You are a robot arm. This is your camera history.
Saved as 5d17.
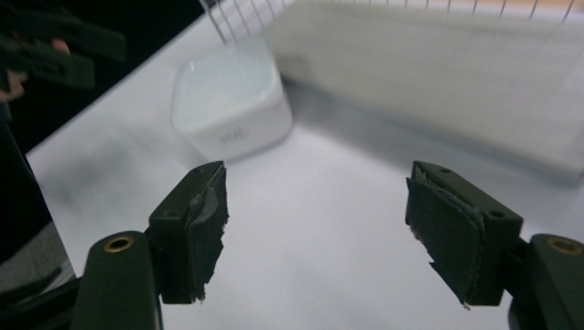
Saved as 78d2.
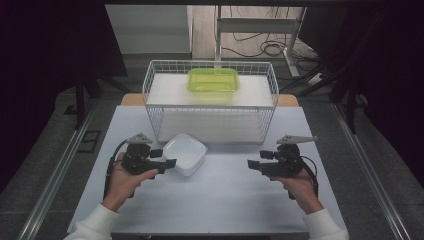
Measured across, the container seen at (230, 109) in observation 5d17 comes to 11.0 cm.
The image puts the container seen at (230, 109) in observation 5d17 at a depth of 26.3 cm.
